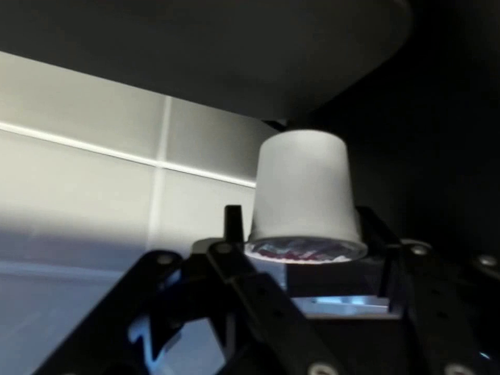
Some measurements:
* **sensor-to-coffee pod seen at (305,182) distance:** 15.1cm
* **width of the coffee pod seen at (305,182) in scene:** 4.0cm
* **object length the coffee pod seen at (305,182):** 5.8cm
